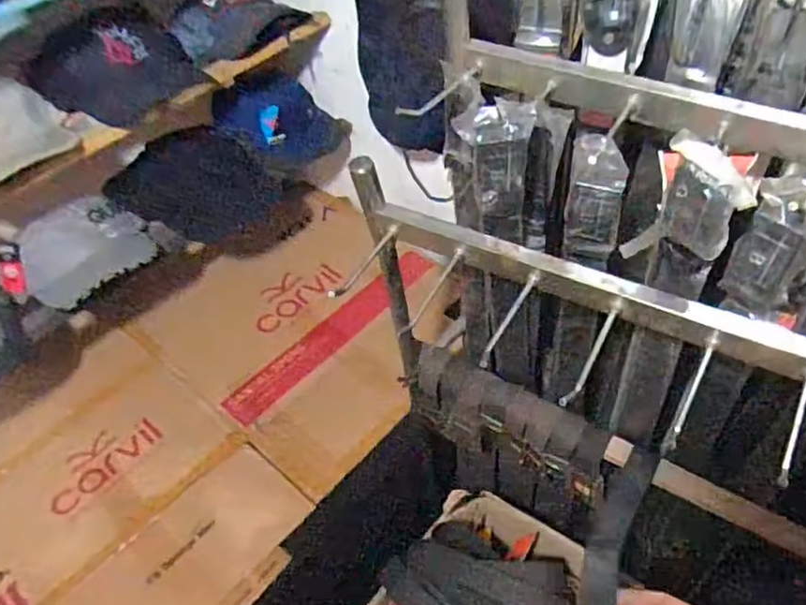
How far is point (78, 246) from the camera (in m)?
0.85
